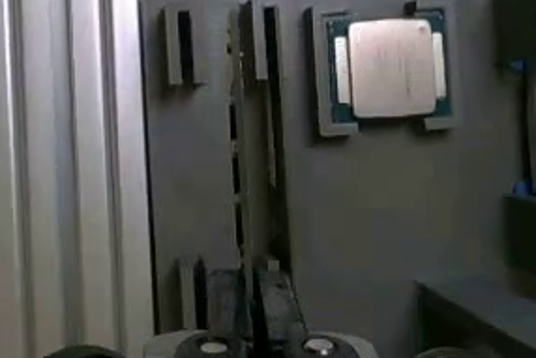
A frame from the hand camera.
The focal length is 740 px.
Give your best guess for how wide the square silver processor chip is. I need it in centimeters. Looks like 3.7 cm.
Say the depth of the square silver processor chip. I need it in centimeters. It's roughly 31.7 cm from the lens.
